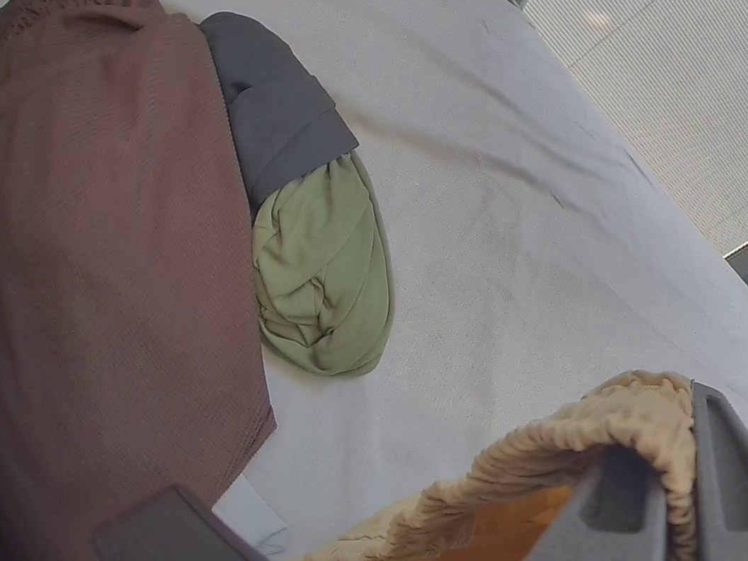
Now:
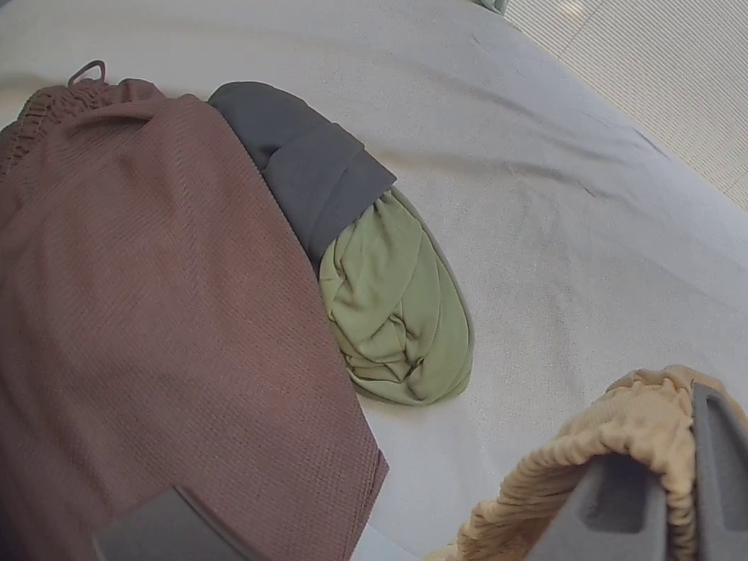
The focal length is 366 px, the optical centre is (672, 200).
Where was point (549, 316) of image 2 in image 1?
[480, 317]
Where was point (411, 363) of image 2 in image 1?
[321, 330]
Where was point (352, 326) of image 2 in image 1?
[273, 279]
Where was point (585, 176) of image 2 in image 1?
[559, 184]
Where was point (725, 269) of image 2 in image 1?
[681, 307]
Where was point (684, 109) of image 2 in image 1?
[679, 140]
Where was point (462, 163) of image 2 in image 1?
[434, 144]
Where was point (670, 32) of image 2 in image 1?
[681, 62]
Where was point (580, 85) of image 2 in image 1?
[580, 94]
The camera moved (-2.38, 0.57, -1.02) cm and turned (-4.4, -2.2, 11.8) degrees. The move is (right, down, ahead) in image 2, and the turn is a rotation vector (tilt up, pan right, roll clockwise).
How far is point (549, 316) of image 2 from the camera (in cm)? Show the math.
Same point in image 1: (480, 317)
Lens distortion: too large to triangulate
Estimated depth ≈ 31.7 cm
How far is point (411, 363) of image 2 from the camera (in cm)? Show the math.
Same point in image 1: (321, 330)
Lens distortion: too large to triangulate
Estimated depth ≈ 18.2 cm
